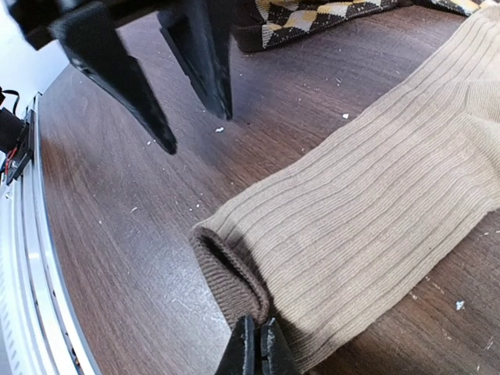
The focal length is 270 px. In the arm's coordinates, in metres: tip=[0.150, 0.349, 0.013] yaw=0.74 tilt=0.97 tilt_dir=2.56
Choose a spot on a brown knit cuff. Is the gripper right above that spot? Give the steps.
Brown knit cuff: pixel (240, 294)
Where the gripper would land: (263, 327)
Gap right in the picture ≈ -0.006 m
Gap up in the picture ≈ 0.013 m
Picture right, in the arm's axes = (cos(yaw), sin(yaw)) = (cos(0.74), sin(0.74)) = (0.738, 0.674)
Picture up, in the arm's axes = (-sin(yaw), cos(yaw)) = (-0.674, 0.738)
Move = gap right · picture right + gap up · picture up = -0.006 · (0.738, 0.674) + 0.013 · (-0.674, 0.738) = (-0.013, 0.006) m
New position = tip + move = (0.150, 0.349) + (-0.013, 0.006) = (0.137, 0.355) m
Length of the move = √((-0.013)² + 0.006²) = 0.014 m
Lined up (within 0.02 m)? 0.014 < 0.02, so yes
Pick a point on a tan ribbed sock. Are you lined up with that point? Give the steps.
Tan ribbed sock: pixel (329, 240)
Where the gripper would land: (263, 327)
Gap right in the picture ≈ 0.030 m
Gap up in the picture ≈ 0.032 m
Picture right, in the arm's axes = (cos(yaw), sin(yaw)) = (cos(0.74), sin(0.74)) = (0.738, 0.674)
Picture up, in the arm's axes = (-sin(yaw), cos(yaw)) = (-0.674, 0.738)
Move = gap right · picture right + gap up · picture up = 0.030 · (0.738, 0.674) + 0.032 · (-0.674, 0.738) = (0.001, 0.044) m
New position = tip + move = (0.150, 0.349) + (0.001, 0.044) = (0.151, 0.393) m
Length of the move = √(0.001² + 0.044²) = 0.044 m
Lined up (within 0.02 m)? 0.044 ≥ 0.02, so no
